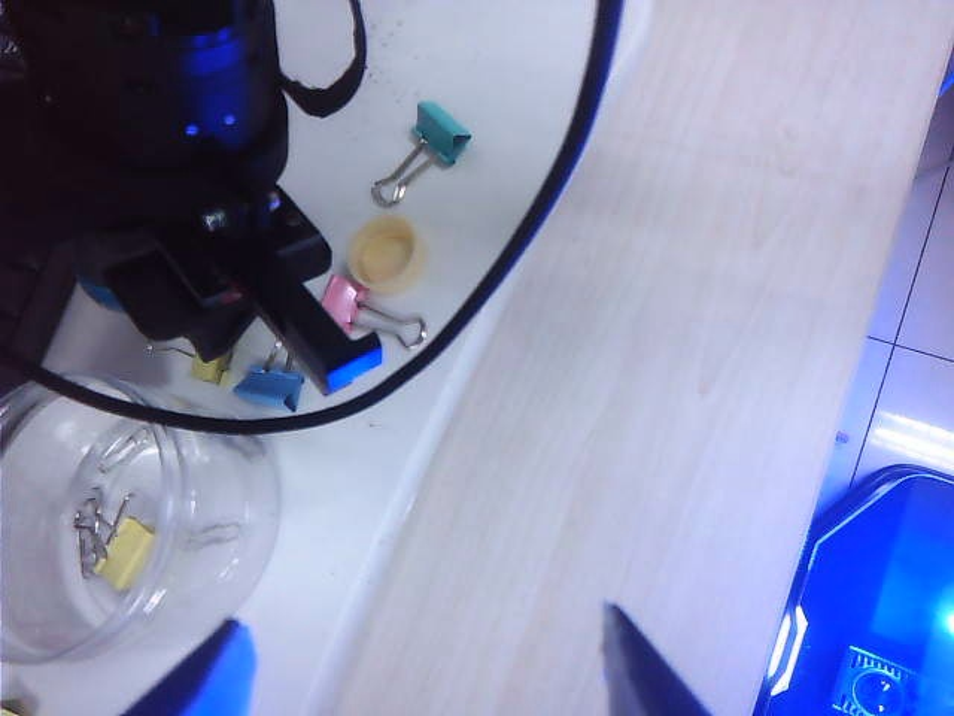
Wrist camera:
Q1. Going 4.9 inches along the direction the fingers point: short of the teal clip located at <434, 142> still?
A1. yes

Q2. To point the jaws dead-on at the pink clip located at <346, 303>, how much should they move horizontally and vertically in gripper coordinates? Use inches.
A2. left by 2.1, down by 1.6

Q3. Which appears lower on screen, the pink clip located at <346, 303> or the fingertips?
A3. the fingertips

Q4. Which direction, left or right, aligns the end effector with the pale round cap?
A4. left

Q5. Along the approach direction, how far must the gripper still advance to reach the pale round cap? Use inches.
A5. 8.5

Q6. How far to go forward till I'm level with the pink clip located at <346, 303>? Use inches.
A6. 7.9

